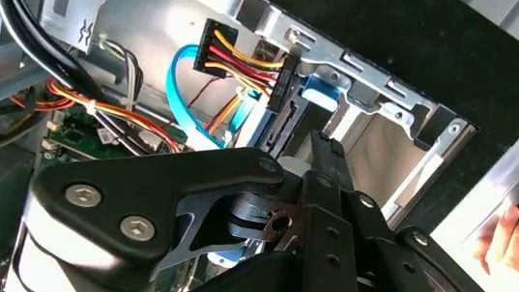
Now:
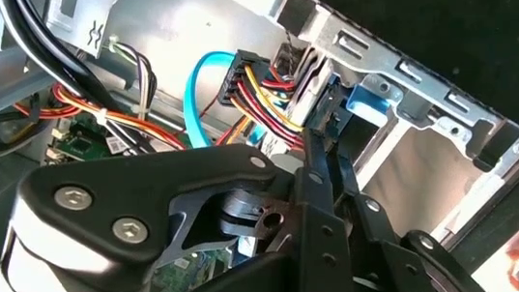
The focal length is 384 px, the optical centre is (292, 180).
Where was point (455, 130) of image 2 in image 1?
[399, 114]
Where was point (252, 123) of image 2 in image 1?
[232, 114]
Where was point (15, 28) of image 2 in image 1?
[12, 26]
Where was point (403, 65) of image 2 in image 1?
[346, 56]
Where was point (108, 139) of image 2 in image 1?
[99, 130]
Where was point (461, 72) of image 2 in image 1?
[395, 61]
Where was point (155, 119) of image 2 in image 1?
[142, 111]
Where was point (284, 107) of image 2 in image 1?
[258, 98]
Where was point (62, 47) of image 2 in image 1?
[55, 44]
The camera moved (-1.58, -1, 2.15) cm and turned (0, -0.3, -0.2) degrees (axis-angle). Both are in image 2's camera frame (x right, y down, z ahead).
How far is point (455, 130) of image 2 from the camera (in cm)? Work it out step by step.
Same point in image 1: (399, 114)
Lens distortion: small
With the camera's turn undone = (399, 114) rotated by (0, 0.3, 0.2) degrees = (401, 114)
Shift in x = 401 - 455 = -54 px
Pixels from centre = 401 - 292 = 109 px
Depth = (focal length * move right - pixels from centre * move ahead) / shift = (384 * (-1.58) - 109 * 2.15) / (-54) = (-606.72 - 234.35) / (-54) = -841.07 / (-54) = 15.6 cm
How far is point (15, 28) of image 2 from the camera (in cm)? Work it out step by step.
Same point in image 1: (12, 26)
Lens distortion: small
With the camera's turn undone = (12, 26) rotated by (0, 0.3, 0.2) degrees = (16, 26)
Shift in y = 26 - 28 = -2 px, too small to triangulate
Depth ~ 16.8 cm
